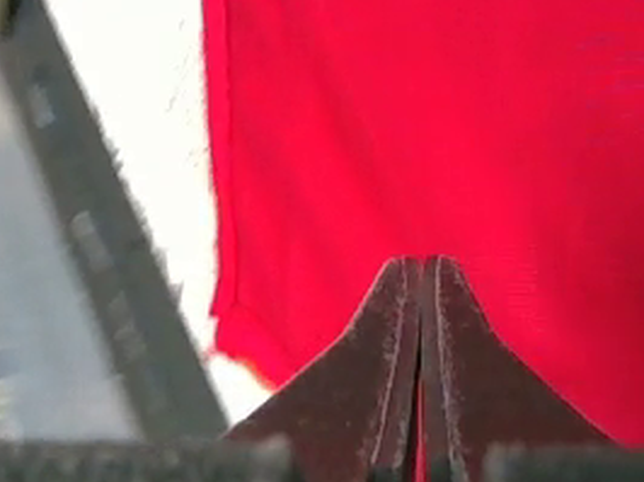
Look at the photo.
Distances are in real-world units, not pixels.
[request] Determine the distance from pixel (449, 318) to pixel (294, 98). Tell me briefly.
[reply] approx 183 mm
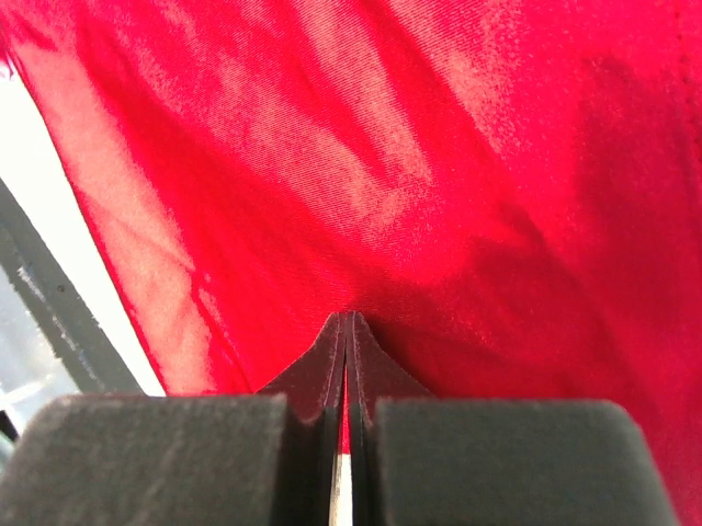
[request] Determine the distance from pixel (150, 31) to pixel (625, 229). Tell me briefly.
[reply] approx 178 mm
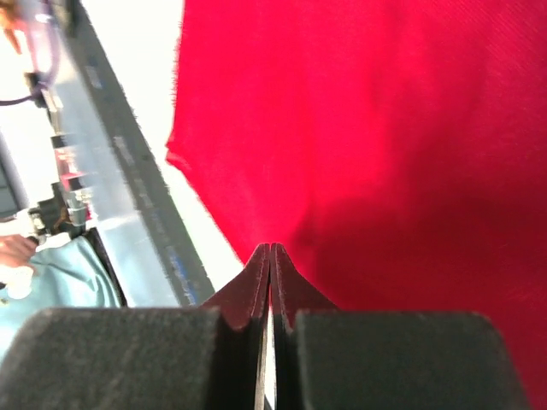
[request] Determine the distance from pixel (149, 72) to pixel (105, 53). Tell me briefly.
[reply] approx 107 mm
